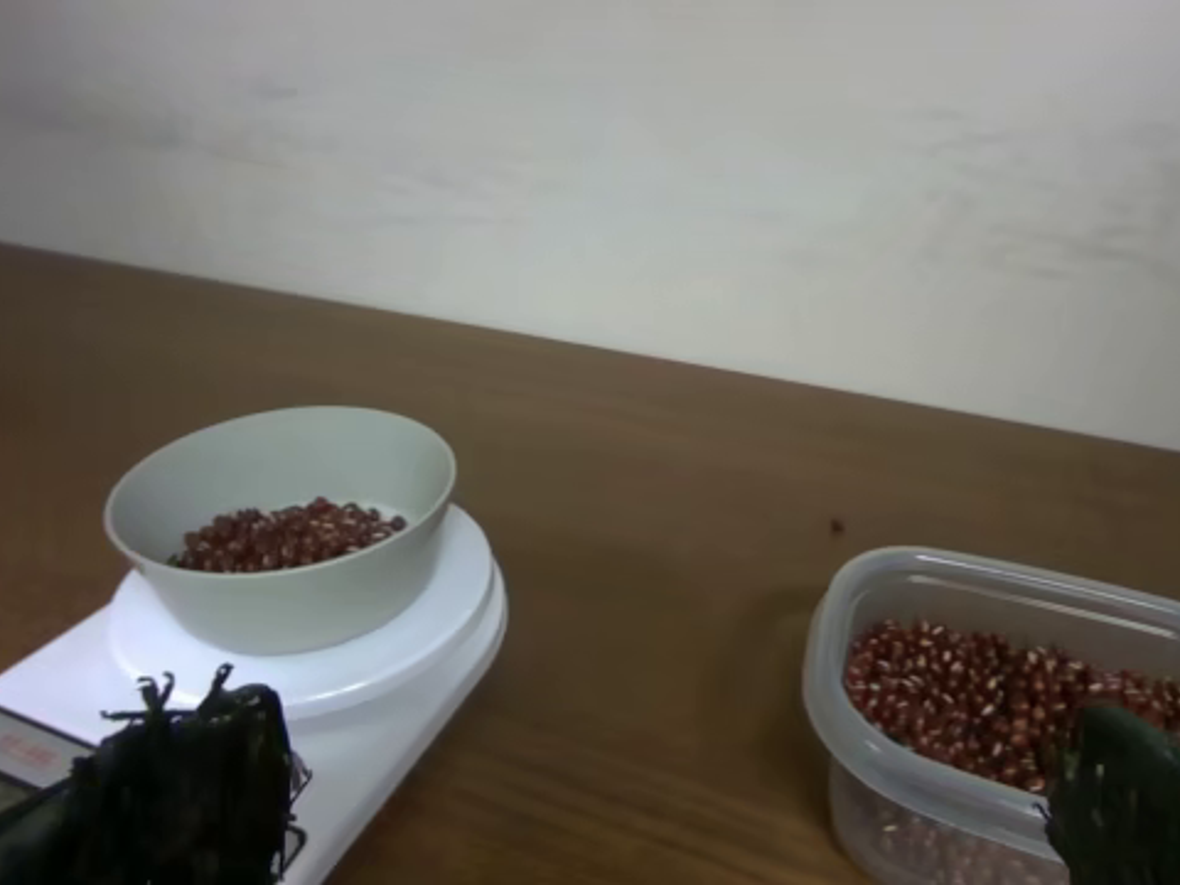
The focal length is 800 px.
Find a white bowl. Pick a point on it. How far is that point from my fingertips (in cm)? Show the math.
Where the fingertips would meet: pixel (682, 734), depth: about 9.5 cm
White bowl: pixel (274, 458), depth: about 34.5 cm
Ahead = object depth - fingertip depth = 34.5 - 9.5 = 25.0 cm
Right of the fingertips: about -17.8 cm
Down from the fingertips: about -2.7 cm
Total distance = sqrt(ahead^2 + right^2 + down^2) = sqrt(25.0^2 + (-17.8)^2 + (-2.7)^2) = 30.8 cm
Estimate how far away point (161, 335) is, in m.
0.623
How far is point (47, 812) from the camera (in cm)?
6.3
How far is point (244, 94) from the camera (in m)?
0.657
